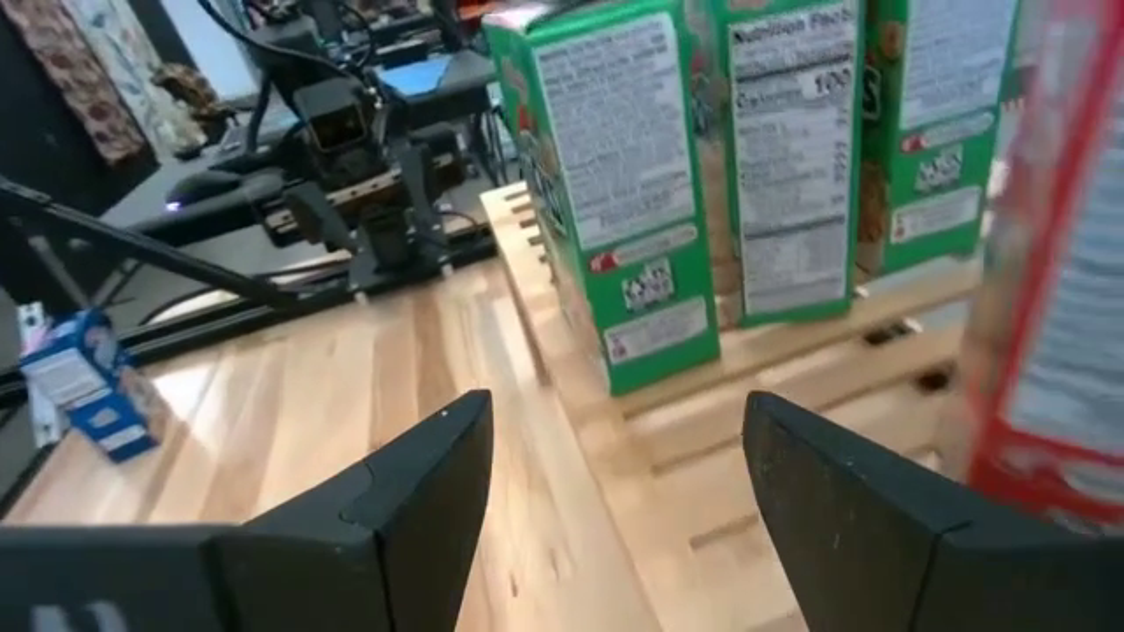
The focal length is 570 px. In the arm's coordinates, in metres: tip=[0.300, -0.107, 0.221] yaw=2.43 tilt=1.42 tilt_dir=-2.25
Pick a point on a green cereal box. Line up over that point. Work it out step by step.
Green cereal box: at (590, 58)
Where the gripper would land: (663, 623)
Offset right in the image ≈ 0.006 m (measured parallel to the ground, though from here the point appears left of the landing spot)
Offset up in the image ≈ 0.068 m
Image right, in the arm's axes = (cos(yaw), sin(yaw)) = (cos(2.43), sin(2.43)) = (-0.757, 0.653)
Image up, in the arm's axes = (-sin(yaw), cos(yaw)) = (-0.653, -0.757)
Move = offset right × image right + offset up × image up = 0.006 × (-0.757, 0.653) + 0.068 × (-0.653, -0.757) = (-0.049, -0.048) m
Target = tip + move = (0.300, -0.107) + (-0.049, -0.048) = (0.251, -0.155) m
Distance to move = √((-0.049)² + (-0.048)²) = 0.069 m
Lined up before the move (within 0.02 m)? 0.069 ≥ 0.02, so no
